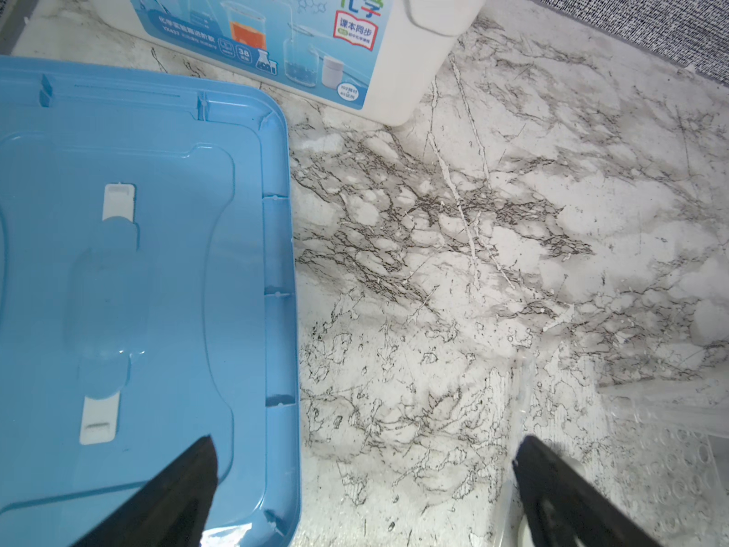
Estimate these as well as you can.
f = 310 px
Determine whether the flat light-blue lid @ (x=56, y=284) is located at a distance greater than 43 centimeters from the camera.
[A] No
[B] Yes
A
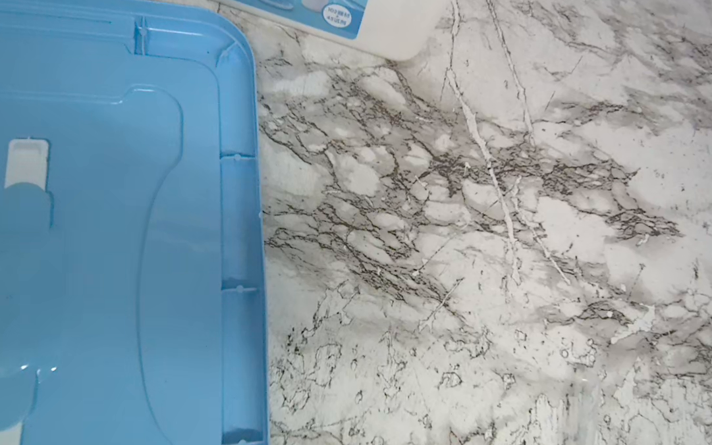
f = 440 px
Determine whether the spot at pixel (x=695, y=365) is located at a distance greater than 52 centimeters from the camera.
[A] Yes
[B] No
B
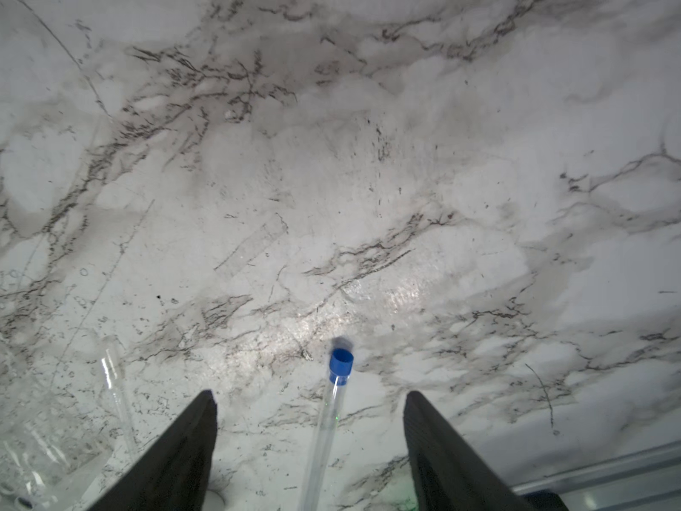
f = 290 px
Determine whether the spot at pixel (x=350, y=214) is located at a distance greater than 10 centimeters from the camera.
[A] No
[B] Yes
B
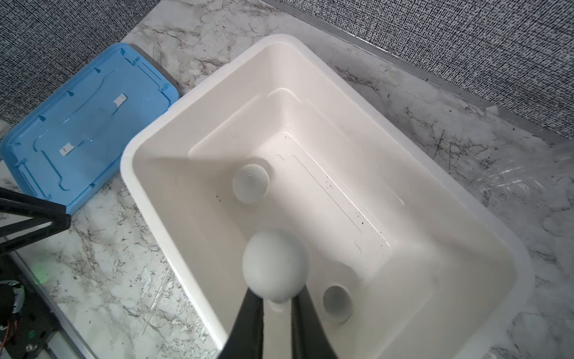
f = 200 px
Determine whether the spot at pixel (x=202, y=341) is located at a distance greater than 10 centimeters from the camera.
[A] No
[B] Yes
B
